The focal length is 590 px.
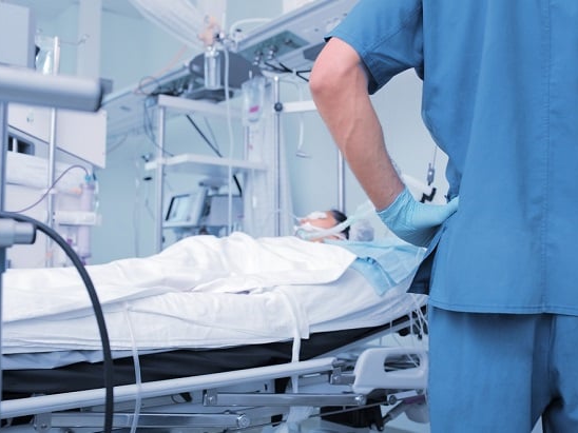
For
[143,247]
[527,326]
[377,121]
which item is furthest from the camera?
[143,247]

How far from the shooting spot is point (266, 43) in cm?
312

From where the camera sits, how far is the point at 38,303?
1.21 meters

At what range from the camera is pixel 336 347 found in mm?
1640

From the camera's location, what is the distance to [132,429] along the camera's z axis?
4.08ft

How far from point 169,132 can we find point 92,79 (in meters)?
5.05

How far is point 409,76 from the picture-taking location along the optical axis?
2.89 m

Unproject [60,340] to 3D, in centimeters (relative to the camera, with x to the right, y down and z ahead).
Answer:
(-46, 25, 120)

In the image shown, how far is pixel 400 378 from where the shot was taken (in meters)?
1.64

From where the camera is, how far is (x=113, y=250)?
540cm

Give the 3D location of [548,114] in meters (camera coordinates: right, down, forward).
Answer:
(0.39, -0.15, 0.89)

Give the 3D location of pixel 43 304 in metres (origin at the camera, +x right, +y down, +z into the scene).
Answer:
(-0.50, 0.18, 1.21)

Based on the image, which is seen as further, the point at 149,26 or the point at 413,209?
the point at 149,26

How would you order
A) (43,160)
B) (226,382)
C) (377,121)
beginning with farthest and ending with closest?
1. (43,160)
2. (226,382)
3. (377,121)

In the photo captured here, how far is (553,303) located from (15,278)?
3.93 feet

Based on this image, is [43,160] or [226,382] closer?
[226,382]

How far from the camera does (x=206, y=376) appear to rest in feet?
4.44

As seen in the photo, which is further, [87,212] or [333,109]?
[87,212]

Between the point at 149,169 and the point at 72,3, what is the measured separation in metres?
2.69

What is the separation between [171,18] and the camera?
9.08ft

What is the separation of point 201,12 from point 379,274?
1.78m

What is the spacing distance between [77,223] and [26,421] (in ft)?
4.54

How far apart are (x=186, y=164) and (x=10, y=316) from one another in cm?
193
